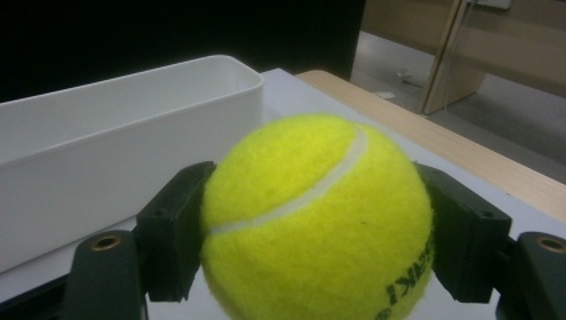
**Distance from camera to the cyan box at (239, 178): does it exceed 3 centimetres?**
can't see any cyan box

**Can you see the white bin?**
yes

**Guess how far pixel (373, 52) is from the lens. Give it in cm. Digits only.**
255.4

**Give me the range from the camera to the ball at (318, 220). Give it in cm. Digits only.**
6.3

